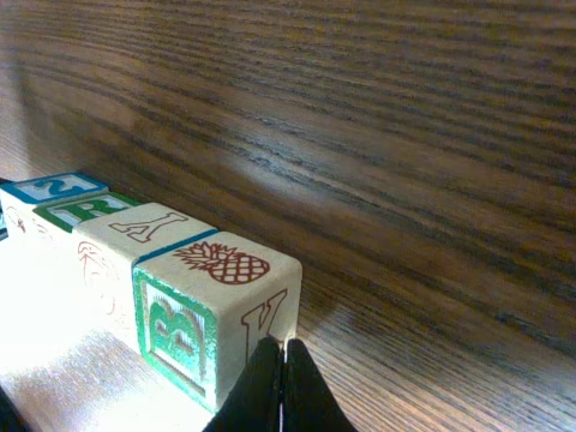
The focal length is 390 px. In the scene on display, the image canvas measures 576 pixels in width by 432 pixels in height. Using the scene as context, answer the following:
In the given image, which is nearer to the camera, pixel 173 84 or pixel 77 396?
pixel 173 84

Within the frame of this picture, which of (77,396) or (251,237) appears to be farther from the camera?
(77,396)

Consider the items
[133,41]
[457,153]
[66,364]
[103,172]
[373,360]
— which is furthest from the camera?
[66,364]

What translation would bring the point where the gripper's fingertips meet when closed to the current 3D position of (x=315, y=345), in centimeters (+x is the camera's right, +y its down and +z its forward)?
(1.0, 0.1, 1.1)

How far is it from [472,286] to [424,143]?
0.097 feet

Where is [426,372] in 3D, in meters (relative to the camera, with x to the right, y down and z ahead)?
(0.031, 0.035, 0.088)

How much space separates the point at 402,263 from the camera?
0.085 meters

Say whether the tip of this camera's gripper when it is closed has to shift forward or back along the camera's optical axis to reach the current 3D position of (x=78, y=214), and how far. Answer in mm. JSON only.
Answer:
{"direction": "forward", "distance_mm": 29}

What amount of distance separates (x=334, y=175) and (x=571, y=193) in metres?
0.044

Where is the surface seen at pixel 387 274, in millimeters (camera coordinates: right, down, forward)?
(22, 13, 88)

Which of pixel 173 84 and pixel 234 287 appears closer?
pixel 234 287

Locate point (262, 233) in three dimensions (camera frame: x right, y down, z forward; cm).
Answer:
(-0.7, 0.5, 10.8)

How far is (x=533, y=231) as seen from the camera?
6.8 cm

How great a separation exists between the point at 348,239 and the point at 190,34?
2.76 inches

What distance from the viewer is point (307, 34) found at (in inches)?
3.32

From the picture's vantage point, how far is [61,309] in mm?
221

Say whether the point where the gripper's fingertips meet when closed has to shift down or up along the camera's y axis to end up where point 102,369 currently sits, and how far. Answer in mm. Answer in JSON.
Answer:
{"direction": "down", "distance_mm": 47}

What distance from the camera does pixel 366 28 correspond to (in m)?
0.077

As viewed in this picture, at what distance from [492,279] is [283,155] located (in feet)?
0.174

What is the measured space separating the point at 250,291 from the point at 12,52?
174mm

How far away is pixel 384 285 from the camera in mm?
89

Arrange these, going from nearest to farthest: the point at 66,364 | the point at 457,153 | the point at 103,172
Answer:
the point at 457,153 → the point at 103,172 → the point at 66,364

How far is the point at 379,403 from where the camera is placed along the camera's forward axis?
0.098 metres

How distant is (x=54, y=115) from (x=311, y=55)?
13.4cm

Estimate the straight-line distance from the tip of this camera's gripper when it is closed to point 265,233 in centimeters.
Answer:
3.2

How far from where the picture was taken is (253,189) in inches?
4.16

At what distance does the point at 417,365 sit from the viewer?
89mm
